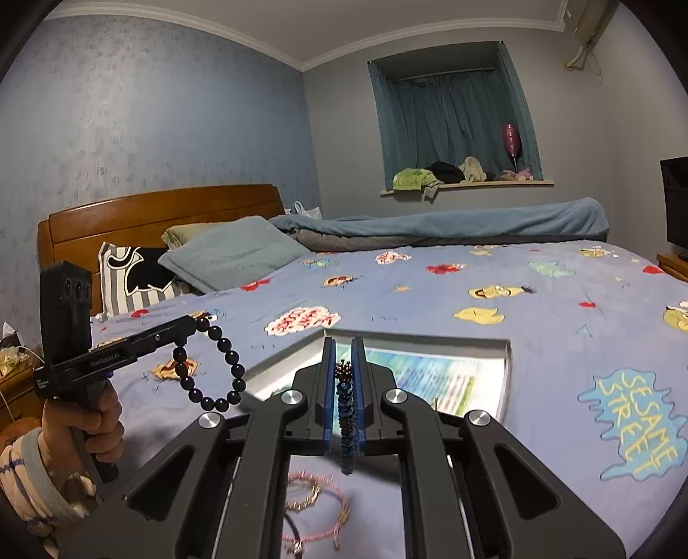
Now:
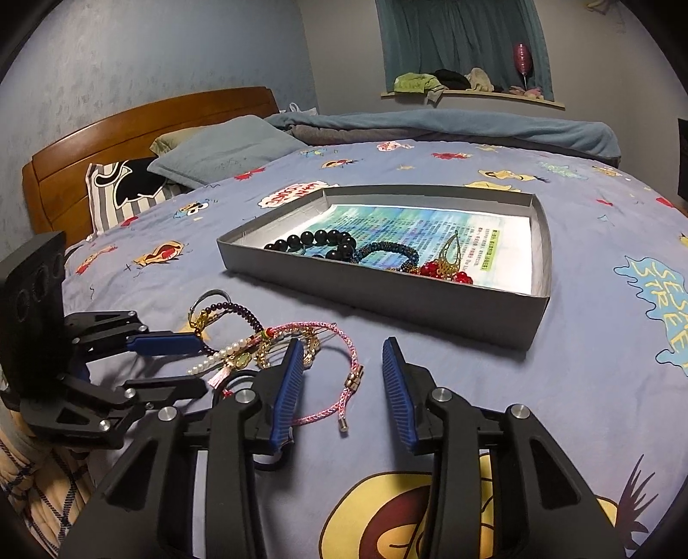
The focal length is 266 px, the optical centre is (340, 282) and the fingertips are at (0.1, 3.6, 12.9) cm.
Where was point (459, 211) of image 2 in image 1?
[442, 357]
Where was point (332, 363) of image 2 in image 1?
[329, 504]
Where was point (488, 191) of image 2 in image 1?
[471, 333]
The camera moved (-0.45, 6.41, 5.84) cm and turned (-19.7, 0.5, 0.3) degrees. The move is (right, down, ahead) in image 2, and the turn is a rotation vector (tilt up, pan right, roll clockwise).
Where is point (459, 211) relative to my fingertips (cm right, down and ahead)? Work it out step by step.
In image 1: (442, 357)
Lens distortion: too large to triangulate
Depth by eye ≈ 26.9 cm
Right of the camera ≈ 13.3 cm
Down from the camera ≈ -8.0 cm
Offset = (right, down, depth) − fingertips = (13.3, -8.0, 26.9) − (0.1, 3.6, 12.9) = (13.2, -11.6, 14.0) cm
Is that point where the fingertips would close? no
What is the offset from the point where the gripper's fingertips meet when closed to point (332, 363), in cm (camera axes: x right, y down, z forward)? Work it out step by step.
In image 1: (329, 504)
Lens distortion: too large to triangulate
Depth by eye ≈ 13.8 cm
Right of the camera ≈ -0.4 cm
Down from the camera ≈ 4.4 cm
Offset = (right, down, depth) − fingertips = (-0.4, 4.4, 13.8) − (0.1, 3.6, 12.9) = (-0.5, 0.8, 0.9) cm
Is that point where the fingertips would close? maybe
